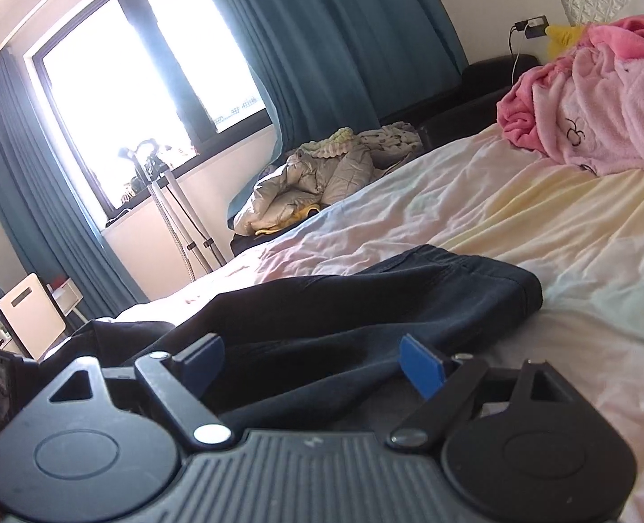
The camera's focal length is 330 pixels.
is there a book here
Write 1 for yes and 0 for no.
0

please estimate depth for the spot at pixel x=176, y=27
4.8 ft or so.

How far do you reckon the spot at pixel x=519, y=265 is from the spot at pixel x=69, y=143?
Around 7.7 ft, point to point.

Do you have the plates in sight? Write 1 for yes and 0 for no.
0

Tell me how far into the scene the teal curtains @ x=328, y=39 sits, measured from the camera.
Somewhere near 4.7 ft.

